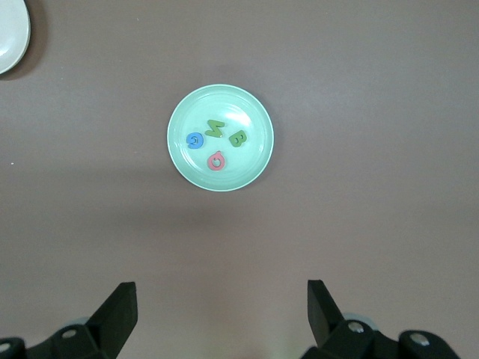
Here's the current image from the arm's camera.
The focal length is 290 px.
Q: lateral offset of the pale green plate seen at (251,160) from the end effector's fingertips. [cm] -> 3.4 right
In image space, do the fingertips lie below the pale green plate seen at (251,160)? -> yes
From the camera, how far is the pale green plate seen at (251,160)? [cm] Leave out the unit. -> 56.3
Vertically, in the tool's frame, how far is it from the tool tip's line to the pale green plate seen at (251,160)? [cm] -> 5.2 up
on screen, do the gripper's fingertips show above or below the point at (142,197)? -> below
